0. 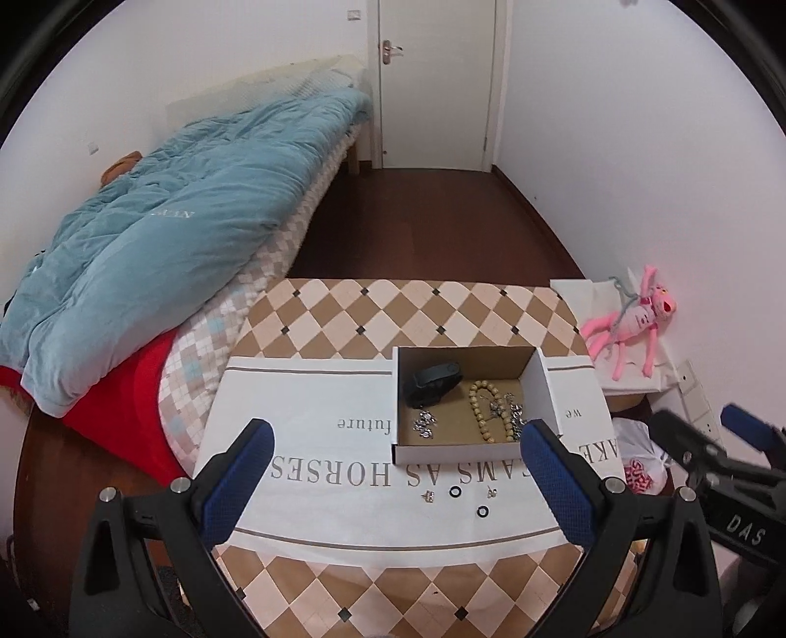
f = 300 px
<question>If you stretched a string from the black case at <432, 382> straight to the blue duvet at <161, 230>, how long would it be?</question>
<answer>48 cm</answer>
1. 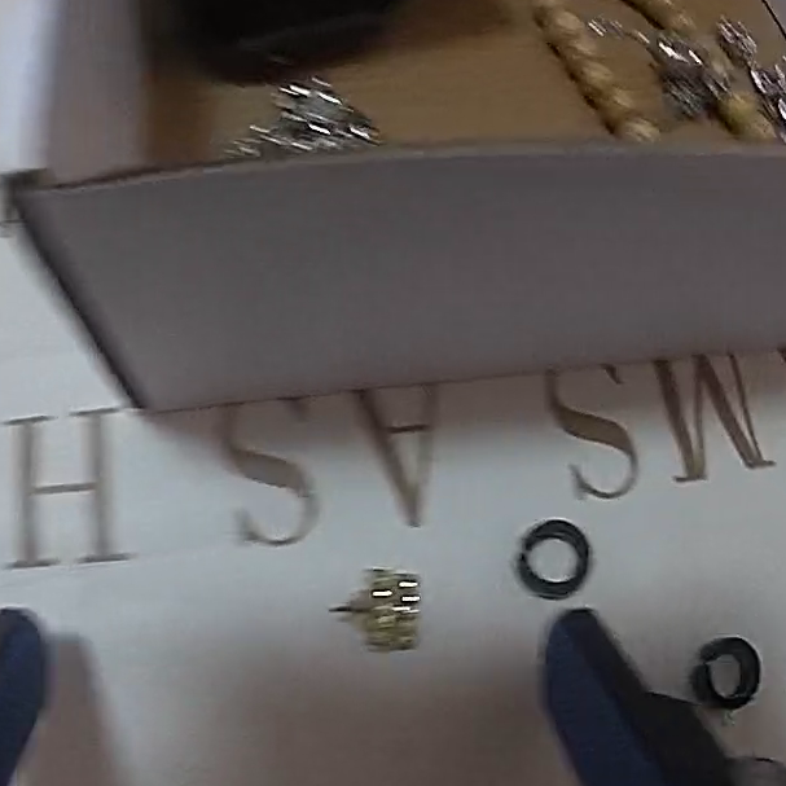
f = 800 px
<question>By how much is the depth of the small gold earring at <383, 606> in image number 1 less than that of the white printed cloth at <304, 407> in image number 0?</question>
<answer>24 cm</answer>
